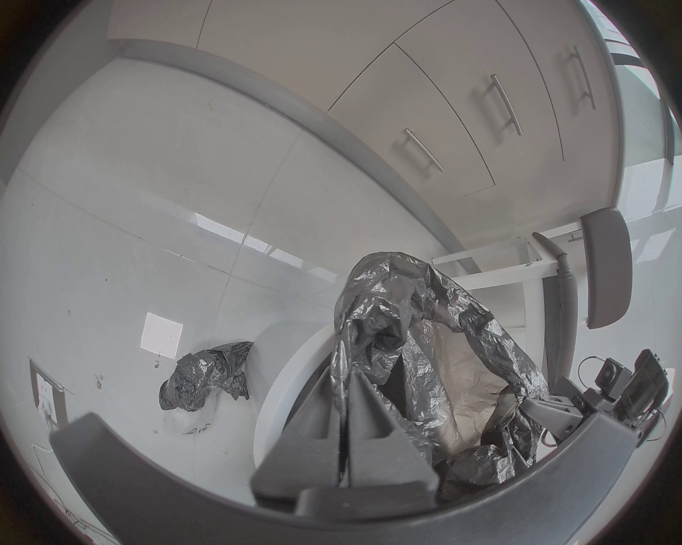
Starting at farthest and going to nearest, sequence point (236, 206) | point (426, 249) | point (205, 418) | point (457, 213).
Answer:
point (426, 249) → point (457, 213) → point (236, 206) → point (205, 418)

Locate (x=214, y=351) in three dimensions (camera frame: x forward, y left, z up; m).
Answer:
(0.230, 0.189, -0.117)

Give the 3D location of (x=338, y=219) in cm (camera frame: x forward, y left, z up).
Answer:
(46.5, 0.7, 14.0)

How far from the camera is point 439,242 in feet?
2.68

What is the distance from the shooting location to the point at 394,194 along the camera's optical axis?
24.93 inches

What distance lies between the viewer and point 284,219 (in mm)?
376

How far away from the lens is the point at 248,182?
33.5cm

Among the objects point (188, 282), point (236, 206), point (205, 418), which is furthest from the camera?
point (236, 206)

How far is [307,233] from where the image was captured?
1.329 feet

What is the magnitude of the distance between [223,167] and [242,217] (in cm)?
12.1

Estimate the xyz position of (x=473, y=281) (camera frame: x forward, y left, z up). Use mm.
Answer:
(328, -271, -17)

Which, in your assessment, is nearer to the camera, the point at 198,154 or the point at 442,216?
the point at 198,154

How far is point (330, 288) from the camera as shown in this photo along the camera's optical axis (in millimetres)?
423

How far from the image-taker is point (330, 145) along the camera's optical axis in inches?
19.36

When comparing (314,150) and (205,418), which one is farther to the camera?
(314,150)

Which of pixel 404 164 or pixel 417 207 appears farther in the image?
pixel 417 207

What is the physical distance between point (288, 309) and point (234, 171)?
12.19 inches

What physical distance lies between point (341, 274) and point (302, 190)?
22.5 cm

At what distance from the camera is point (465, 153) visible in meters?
0.36

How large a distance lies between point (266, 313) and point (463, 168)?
0.60 meters

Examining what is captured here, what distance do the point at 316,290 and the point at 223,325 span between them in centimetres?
19.8

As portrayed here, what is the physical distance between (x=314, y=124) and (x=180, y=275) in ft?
1.65

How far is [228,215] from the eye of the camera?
12.13 inches
